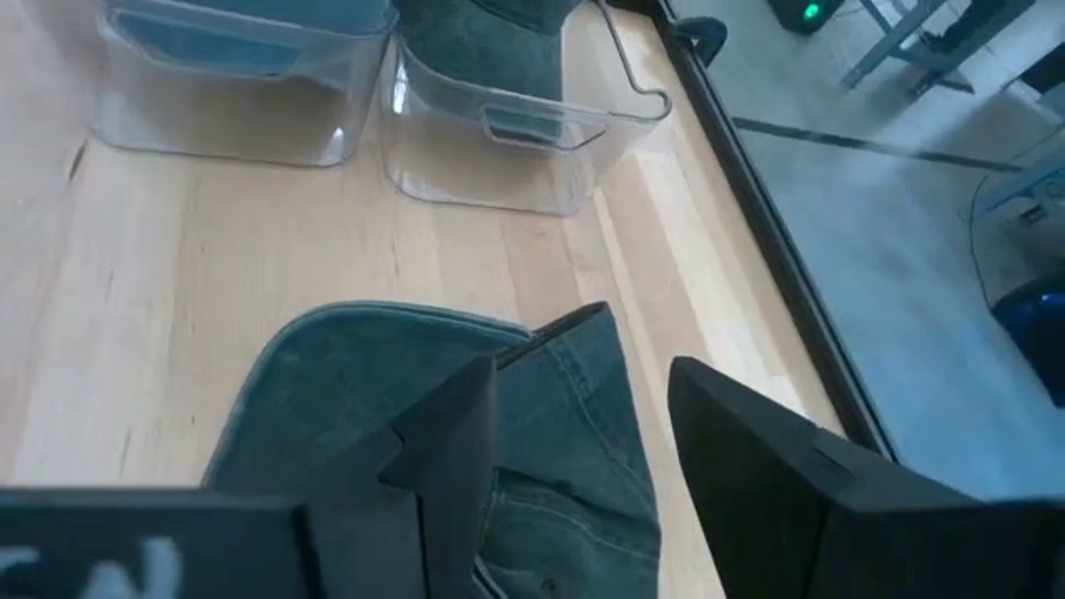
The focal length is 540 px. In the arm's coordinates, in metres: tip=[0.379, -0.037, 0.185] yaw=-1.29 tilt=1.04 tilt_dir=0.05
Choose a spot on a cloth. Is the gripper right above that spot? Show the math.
Cloth: at (366, 371)
Where the gripper would land: (408, 563)
Gap right in the picture ≈ -0.036 m
Gap up in the picture ≈ 0.072 m
Picture right, in the arm's axes = (cos(yaw), sin(yaw)) = (cos(-1.29), sin(-1.29)) = (0.277, -0.961)
Picture up, in the arm's axes = (-sin(yaw), cos(yaw)) = (0.961, 0.277)
Move = gap right × picture right + gap up × picture up = -0.036 × (0.277, -0.961) + 0.072 × (0.961, 0.277) = (0.059, 0.055) m
Target = tip + move = (0.379, -0.037) + (0.059, 0.055) = (0.438, 0.018) m
Length of the move = √(0.059² + 0.055²) = 0.081 m
Lined up (within 0.02 m)? 0.081 ≥ 0.02, so no
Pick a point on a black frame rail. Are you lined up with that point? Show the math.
Black frame rail: at (782, 285)
Where the gripper would land: (408, 563)
Gap right in the picture ≈ 0.277 m
Gap up in the picture ≈ 0.228 m
Picture right, in the arm's axes = (cos(yaw), sin(yaw)) = (cos(-1.29), sin(-1.29)) = (0.277, -0.961)
Picture up, in the arm's axes = (-sin(yaw), cos(yaw)) = (0.961, 0.277)
Move = gap right × picture right + gap up × picture up = 0.277 × (0.277, -0.961) + 0.228 × (0.961, 0.277) = (0.296, -0.203) m
Target = tip + move = (0.379, -0.037) + (0.296, -0.203) = (0.675, -0.240) m
Length of the move = √(0.296² + (-0.203)²) = 0.359 m
Lined up (within 0.02 m)? 0.359 ≥ 0.02, so no
